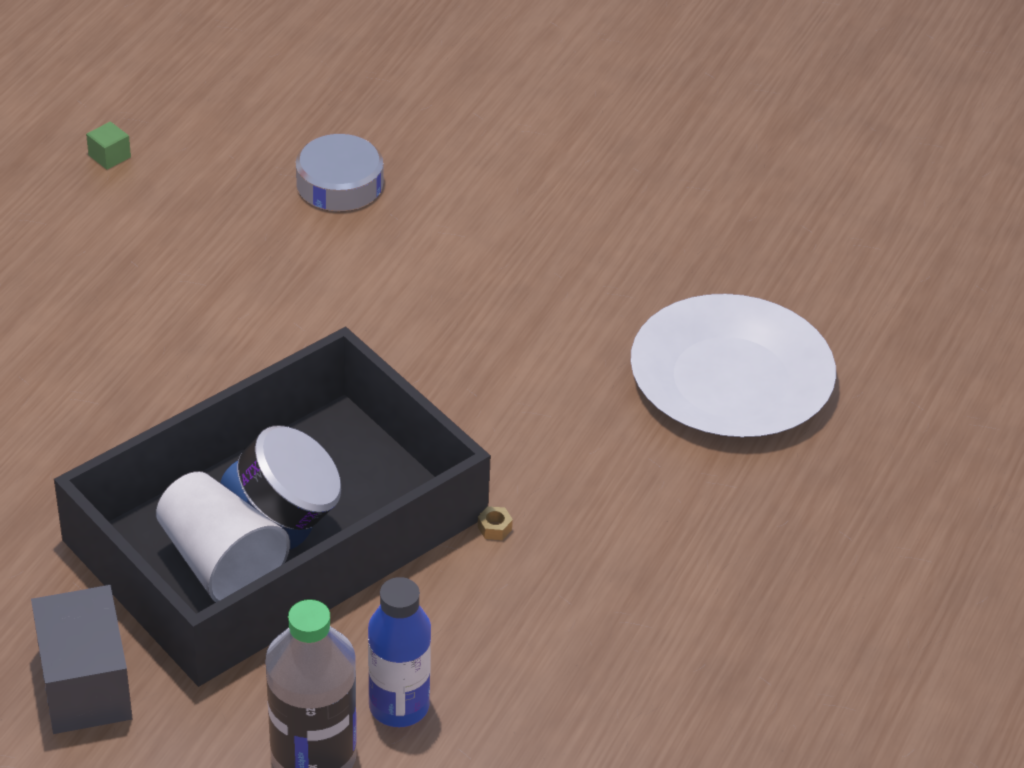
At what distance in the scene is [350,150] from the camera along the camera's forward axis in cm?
237.0

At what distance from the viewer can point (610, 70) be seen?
8.322 feet

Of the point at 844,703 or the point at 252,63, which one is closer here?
the point at 844,703

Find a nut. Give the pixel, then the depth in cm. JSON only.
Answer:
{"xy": [495, 517], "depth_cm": 207.0}

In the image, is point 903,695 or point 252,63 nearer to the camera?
point 903,695

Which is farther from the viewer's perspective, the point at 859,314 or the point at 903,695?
the point at 859,314

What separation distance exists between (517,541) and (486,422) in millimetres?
144

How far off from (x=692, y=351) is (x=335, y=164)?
0.40 meters

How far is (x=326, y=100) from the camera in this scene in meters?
2.48

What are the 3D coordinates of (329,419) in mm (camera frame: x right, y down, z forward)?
(-162, 31, 2150)

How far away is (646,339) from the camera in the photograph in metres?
2.22

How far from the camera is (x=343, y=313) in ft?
7.40

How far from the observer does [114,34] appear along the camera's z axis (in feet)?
8.36

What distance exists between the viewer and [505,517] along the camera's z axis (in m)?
2.06

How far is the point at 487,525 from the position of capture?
2052 millimetres

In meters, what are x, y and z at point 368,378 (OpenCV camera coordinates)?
(-0.125, -0.005, 2.122)

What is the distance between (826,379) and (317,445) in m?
0.48

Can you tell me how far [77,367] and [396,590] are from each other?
1.627ft

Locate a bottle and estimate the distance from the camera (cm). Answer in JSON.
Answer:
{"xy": [311, 692], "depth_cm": 178.9}
